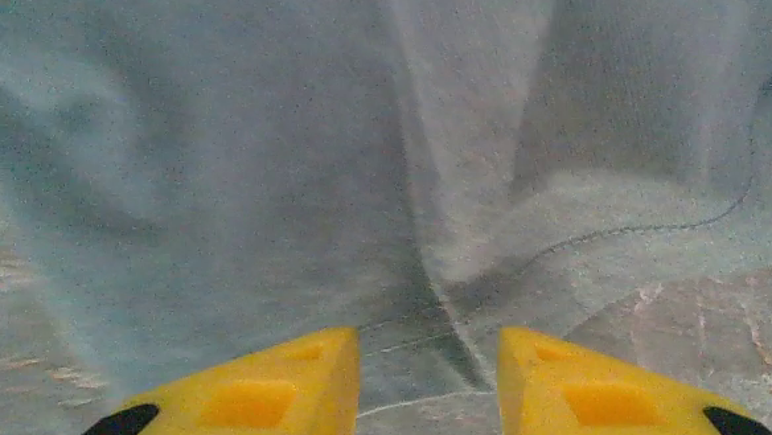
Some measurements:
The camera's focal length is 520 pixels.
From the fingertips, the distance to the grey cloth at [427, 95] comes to 2.0 inches.
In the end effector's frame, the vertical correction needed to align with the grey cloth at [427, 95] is 1.4 inches up.
